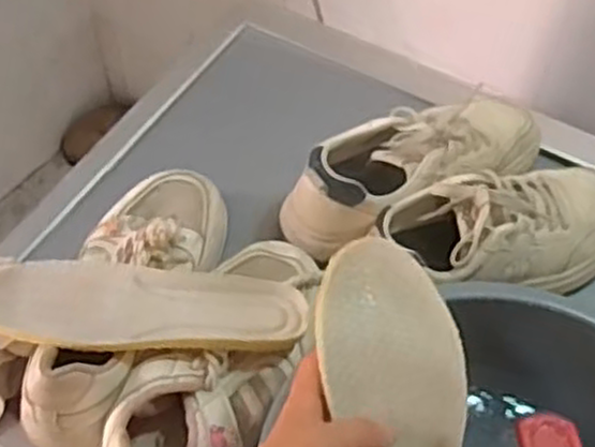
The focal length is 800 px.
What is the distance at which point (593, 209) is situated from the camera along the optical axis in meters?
0.67

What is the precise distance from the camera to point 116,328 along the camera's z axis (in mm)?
563

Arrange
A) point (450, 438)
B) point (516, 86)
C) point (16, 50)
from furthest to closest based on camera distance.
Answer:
point (16, 50) > point (516, 86) > point (450, 438)

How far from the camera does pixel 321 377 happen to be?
46.3 centimetres

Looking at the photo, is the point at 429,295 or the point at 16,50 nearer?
the point at 429,295

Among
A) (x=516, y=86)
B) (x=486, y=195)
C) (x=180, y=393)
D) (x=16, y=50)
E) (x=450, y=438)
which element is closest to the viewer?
(x=450, y=438)

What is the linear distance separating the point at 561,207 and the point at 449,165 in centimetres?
9.5

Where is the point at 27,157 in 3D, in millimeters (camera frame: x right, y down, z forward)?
(-585, -143, 1721)

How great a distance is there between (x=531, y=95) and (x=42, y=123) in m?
1.03

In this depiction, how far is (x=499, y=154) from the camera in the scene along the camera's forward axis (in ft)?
2.32

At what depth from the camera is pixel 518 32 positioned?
111.9 cm

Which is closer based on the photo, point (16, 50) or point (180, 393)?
point (180, 393)

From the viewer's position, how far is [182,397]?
1.799 feet

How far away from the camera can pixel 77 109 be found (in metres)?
1.71

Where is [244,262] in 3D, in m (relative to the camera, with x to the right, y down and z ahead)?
(-0.042, 0.031, 0.636)

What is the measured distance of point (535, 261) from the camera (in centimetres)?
65.3

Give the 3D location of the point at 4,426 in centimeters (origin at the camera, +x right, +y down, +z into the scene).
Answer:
(-22.3, 15.5, 59.2)

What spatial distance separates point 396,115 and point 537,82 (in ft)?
1.73

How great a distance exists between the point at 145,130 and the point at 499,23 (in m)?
0.56

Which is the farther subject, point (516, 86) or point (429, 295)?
point (516, 86)

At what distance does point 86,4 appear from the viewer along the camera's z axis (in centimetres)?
159.9

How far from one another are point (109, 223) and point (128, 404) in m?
0.18

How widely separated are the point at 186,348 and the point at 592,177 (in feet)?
1.23
